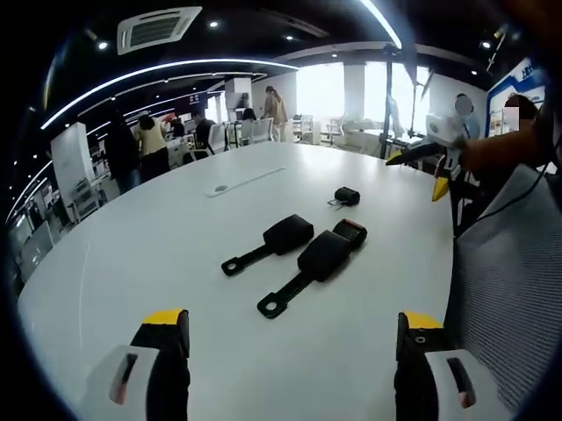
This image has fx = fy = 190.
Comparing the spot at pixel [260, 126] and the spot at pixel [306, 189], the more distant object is the spot at pixel [260, 126].
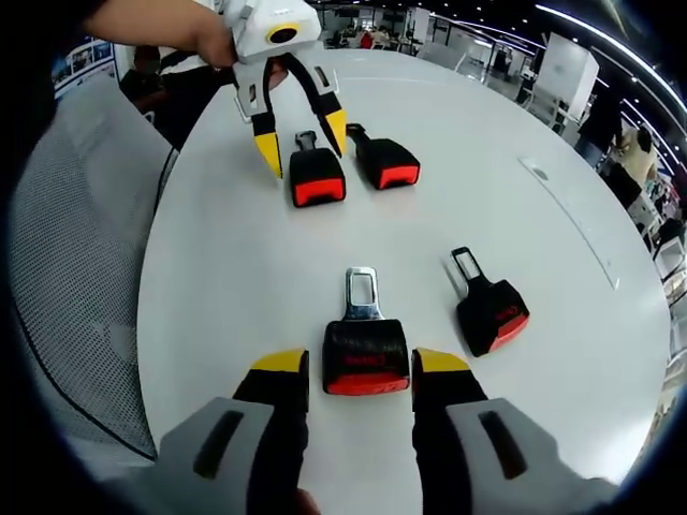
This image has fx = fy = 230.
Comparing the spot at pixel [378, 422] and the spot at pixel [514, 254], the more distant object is the spot at pixel [514, 254].
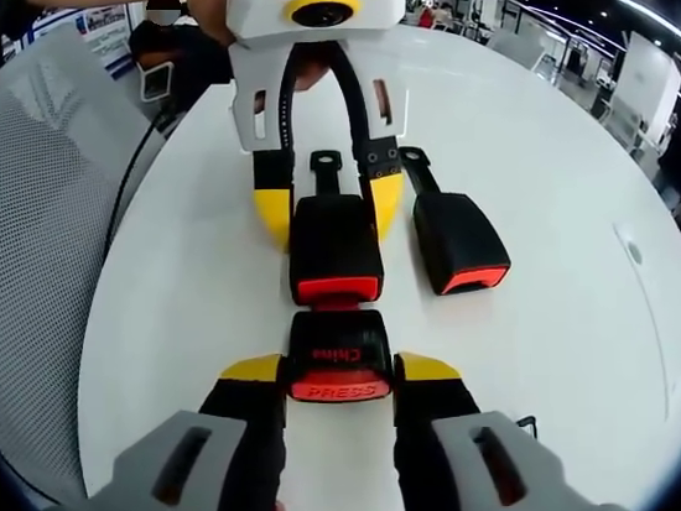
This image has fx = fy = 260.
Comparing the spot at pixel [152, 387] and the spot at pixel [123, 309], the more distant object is the spot at pixel [123, 309].
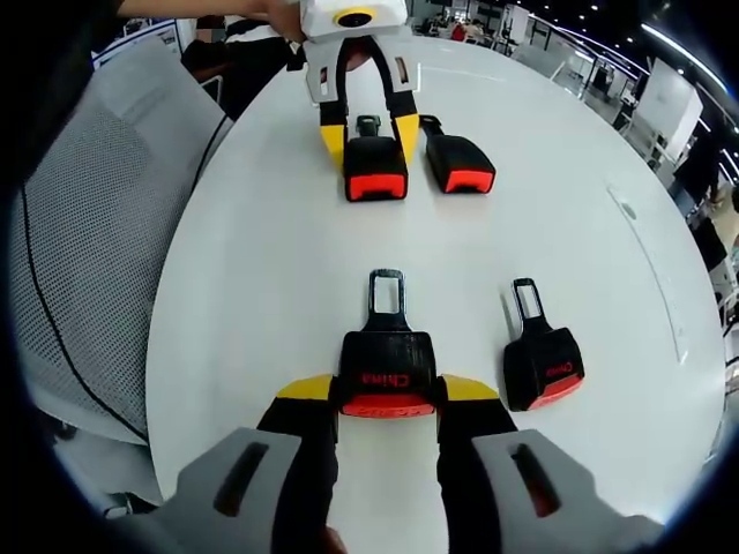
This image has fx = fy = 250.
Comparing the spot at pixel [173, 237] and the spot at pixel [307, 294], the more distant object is the spot at pixel [173, 237].
